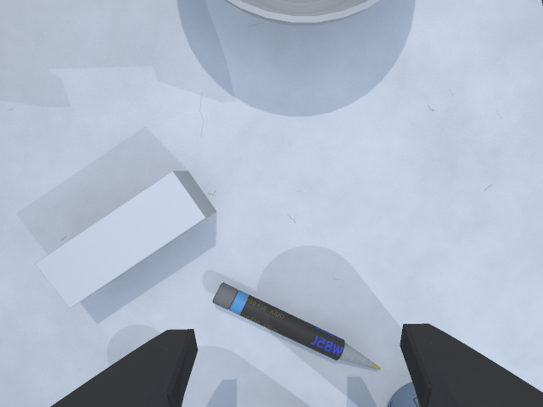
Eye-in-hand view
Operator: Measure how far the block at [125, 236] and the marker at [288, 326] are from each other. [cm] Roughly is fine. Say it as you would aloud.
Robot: eleven centimetres
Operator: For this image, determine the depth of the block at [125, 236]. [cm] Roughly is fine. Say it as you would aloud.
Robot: twenty centimetres
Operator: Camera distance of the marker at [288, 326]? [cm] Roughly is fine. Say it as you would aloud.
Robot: twenty-two centimetres
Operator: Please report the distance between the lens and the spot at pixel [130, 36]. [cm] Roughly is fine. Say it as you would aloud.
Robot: twenty-two centimetres
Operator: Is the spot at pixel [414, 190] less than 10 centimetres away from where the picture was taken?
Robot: no
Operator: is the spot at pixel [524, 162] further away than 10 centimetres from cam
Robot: yes
